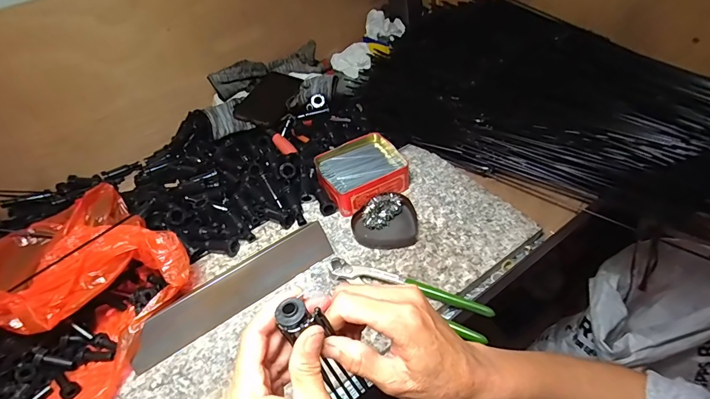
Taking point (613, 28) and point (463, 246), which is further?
point (613, 28)

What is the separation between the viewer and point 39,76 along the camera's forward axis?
1.851ft

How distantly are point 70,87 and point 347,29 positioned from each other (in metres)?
0.546

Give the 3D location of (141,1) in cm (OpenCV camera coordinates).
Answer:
(-33.7, -31.1, 60.1)

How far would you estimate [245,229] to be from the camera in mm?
546

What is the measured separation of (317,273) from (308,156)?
0.705 feet

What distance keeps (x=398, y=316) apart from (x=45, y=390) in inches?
17.06

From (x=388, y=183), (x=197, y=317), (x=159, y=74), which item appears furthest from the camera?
(x=159, y=74)

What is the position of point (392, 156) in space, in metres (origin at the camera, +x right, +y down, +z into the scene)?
(0.061, -0.070, 0.621)

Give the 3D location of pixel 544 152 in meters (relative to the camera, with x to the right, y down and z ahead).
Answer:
(0.290, -0.071, 0.590)

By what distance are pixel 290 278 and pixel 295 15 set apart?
1.831ft

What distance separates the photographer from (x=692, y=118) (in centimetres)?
48.8

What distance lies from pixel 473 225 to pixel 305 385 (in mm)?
376

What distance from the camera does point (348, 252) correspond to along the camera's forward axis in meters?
0.524

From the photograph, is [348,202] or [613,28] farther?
[613,28]

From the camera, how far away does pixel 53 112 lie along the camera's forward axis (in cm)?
59.8

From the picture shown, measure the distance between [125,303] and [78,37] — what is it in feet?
1.319

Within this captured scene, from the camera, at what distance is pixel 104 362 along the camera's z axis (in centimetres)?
44.7

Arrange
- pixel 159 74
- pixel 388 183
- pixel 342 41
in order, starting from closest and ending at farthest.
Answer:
1. pixel 388 183
2. pixel 159 74
3. pixel 342 41

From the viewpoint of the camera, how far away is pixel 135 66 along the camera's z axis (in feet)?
2.094

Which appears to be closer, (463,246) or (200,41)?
(463,246)

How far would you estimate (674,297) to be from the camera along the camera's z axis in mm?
932

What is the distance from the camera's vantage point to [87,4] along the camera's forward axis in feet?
1.830
